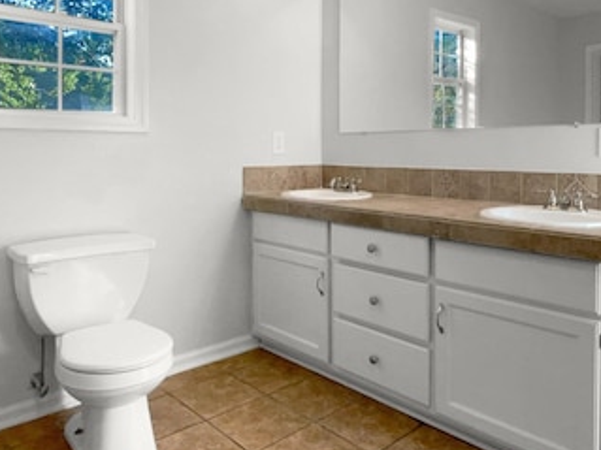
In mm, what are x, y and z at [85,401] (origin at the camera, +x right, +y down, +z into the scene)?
(-699, 582, 1908)

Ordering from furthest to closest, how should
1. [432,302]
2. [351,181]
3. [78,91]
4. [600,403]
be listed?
[351,181] → [78,91] → [432,302] → [600,403]

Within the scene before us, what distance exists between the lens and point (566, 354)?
5.54 feet

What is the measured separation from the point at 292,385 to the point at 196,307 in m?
0.62

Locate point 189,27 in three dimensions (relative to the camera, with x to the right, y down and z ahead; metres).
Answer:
(-0.51, -0.92, 2.73)

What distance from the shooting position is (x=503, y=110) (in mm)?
2419

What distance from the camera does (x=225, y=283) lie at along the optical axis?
2.98m

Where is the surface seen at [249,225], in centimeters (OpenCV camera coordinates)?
(-26, 0, 305)

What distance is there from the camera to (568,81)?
85.7 inches

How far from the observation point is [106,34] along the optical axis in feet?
8.41

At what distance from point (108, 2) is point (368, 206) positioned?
4.73ft

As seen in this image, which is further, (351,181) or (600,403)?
(351,181)

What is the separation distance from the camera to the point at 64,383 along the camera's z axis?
6.19 feet

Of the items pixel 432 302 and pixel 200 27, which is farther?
pixel 200 27

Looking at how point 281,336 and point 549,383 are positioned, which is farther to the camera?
point 281,336

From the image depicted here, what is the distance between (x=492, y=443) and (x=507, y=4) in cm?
180

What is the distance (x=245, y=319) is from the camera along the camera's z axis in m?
3.08

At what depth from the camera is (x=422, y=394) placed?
84.3 inches

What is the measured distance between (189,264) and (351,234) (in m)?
0.88

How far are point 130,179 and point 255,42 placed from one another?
3.26ft

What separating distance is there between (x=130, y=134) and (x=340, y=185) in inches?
43.5

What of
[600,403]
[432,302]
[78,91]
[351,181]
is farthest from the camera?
[351,181]

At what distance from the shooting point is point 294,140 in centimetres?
322
